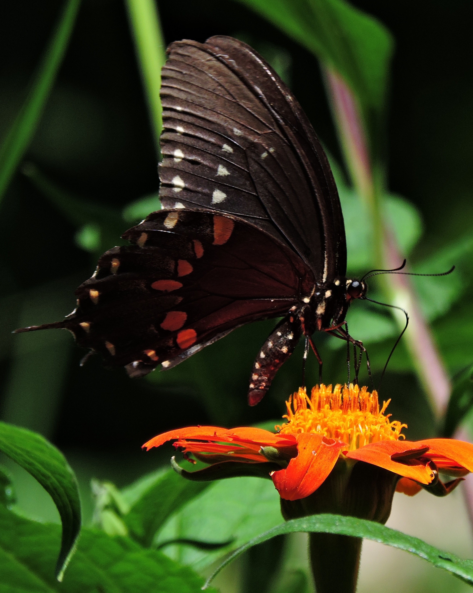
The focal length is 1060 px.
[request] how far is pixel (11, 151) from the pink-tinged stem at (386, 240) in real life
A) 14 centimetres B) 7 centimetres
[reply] B
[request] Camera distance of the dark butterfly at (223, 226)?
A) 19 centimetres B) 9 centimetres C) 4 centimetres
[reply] A
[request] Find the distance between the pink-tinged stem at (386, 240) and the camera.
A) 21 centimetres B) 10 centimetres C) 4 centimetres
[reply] A
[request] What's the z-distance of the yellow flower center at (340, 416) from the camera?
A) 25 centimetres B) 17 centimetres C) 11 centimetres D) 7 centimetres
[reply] B
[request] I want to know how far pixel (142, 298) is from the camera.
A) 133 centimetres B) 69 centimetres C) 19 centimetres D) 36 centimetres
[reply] C
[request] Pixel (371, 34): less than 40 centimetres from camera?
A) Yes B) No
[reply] A
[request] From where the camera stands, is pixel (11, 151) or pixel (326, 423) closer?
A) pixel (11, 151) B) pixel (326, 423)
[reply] B
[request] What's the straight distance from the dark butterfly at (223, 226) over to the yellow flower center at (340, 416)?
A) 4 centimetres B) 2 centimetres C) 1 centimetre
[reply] A
